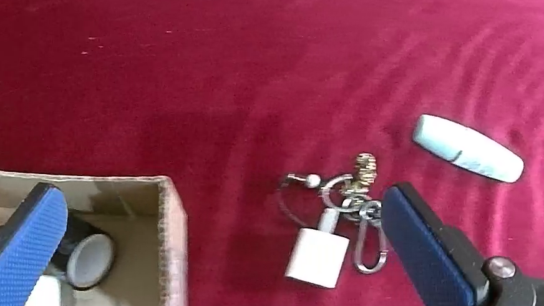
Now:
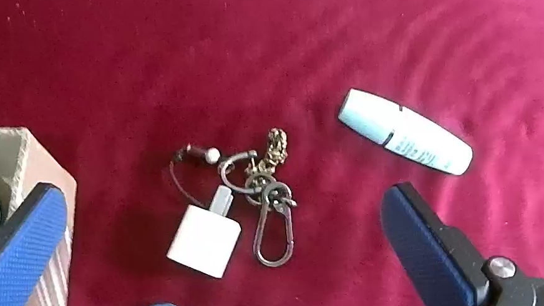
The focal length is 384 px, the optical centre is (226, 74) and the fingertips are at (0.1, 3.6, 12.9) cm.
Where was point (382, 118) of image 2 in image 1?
[451, 138]
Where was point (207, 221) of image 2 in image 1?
[320, 240]
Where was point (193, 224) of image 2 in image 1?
[307, 243]
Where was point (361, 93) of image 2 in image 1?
[434, 117]
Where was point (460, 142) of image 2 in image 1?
[513, 154]
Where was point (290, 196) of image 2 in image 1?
[380, 211]
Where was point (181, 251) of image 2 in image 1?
[298, 268]
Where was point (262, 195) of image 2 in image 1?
[359, 213]
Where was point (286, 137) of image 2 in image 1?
[374, 159]
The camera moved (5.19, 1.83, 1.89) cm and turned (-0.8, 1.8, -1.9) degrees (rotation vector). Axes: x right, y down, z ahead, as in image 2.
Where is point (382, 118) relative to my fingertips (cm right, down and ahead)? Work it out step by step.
In image 1: (451, 138)
Lens distortion: too large to triangulate
Estimated depth ≈ 20.6 cm
Right of the camera ≈ 8.9 cm
Down from the camera ≈ 2.5 cm
Offset = (right, down, depth) − fingertips = (8.9, 2.5, 20.6) − (0.1, 3.6, 12.9) = (8.8, -1.1, 7.7) cm
Would closing now pinch that exact spot? no
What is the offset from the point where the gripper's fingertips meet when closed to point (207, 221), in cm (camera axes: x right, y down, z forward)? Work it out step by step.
In image 1: (320, 240)
Lens distortion: too large to triangulate
Estimated depth ≈ 17.5 cm
Right of the camera ≈ -0.9 cm
Down from the camera ≈ 7.0 cm
Offset = (right, down, depth) − fingertips = (-0.9, 7.0, 17.5) − (0.1, 3.6, 12.9) = (-1.0, 3.4, 4.6) cm
Would closing now pinch that exact spot? no
